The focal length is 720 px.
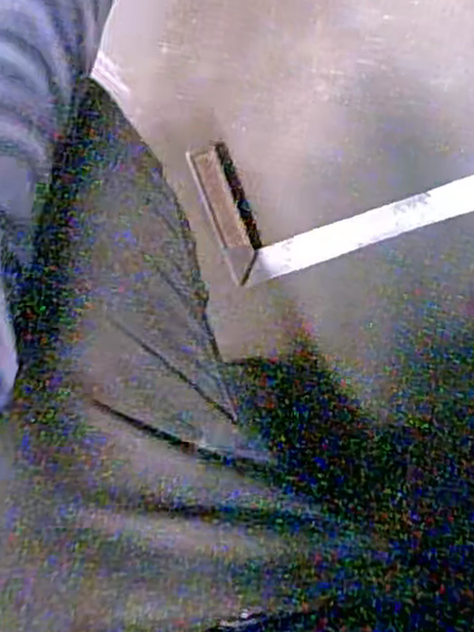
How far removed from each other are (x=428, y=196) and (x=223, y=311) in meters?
0.208

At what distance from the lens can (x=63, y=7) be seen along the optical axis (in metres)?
0.279

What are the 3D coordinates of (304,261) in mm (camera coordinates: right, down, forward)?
(61, -49, 642)

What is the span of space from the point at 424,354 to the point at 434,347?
0.010m

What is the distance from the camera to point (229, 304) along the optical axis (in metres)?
0.661

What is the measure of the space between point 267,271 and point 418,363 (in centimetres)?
15.3

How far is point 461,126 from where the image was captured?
24.49 inches

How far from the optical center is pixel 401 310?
2.051ft

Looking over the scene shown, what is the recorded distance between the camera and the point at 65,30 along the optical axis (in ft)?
0.932

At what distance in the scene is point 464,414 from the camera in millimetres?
564

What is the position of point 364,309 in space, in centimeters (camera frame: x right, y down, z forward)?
(11.5, -0.7, 64.2)

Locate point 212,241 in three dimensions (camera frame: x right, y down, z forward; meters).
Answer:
(-0.019, -0.068, 0.654)

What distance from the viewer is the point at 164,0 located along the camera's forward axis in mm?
607

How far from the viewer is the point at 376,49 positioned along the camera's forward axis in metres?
0.614

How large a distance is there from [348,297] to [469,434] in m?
0.165

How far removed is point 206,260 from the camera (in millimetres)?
659
